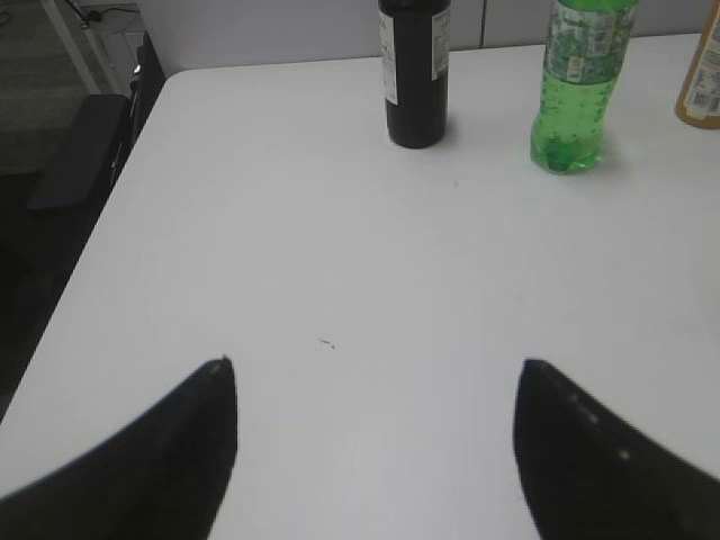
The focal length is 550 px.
Query: I want to know how far the spot at pixel (650, 68) is from the spot at pixel (406, 223). (in millimeters) Just the number.
Result: 351
Query: Let me know the depth of the spot at pixel (231, 377). (in millimeters) Just the number.
Result: 113
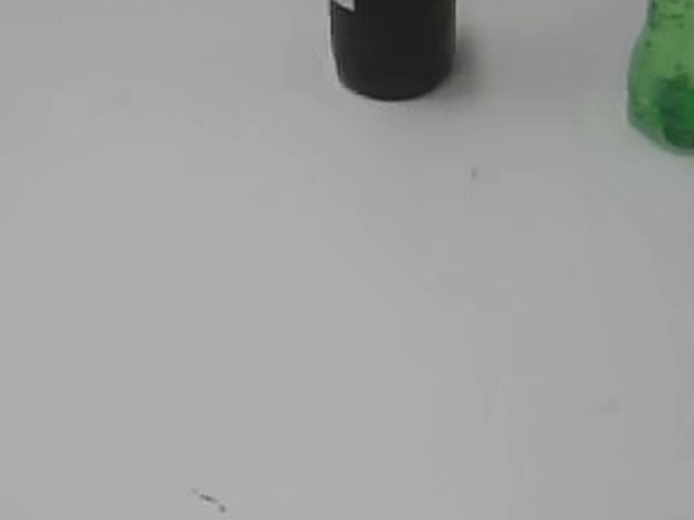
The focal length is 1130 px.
Query: I want to know how far the spot at pixel (676, 472) is from the spot at pixel (681, 322). (in millimeters) Just the number.
Result: 71
Query: Let me know the depth of the spot at pixel (350, 370). (in millimeters) Just the number.
Result: 436
